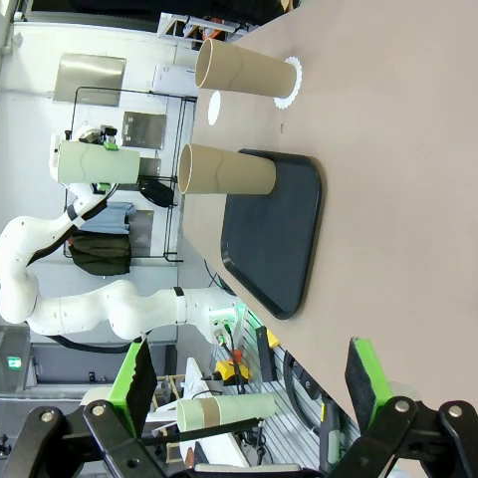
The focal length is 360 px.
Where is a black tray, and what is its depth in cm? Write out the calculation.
Location: (268, 233)
Endpoints: (258, 299), (280, 153)
Size in pixels = sqrt((280 - 258)^2 + (299 - 153)^2) = 148 px
Actual size: about 26.3 cm
Distance = focal length * actual size / size in pixels = 360 * 26.3 / 148 = 64.0 cm
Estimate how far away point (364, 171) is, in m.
0.42
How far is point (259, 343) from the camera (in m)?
0.95
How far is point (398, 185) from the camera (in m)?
0.37
